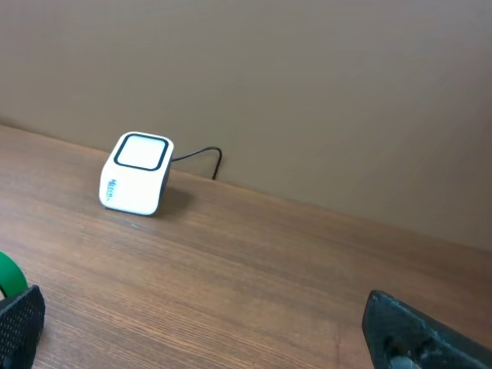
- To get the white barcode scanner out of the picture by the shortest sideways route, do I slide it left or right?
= left
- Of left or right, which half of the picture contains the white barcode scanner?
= left
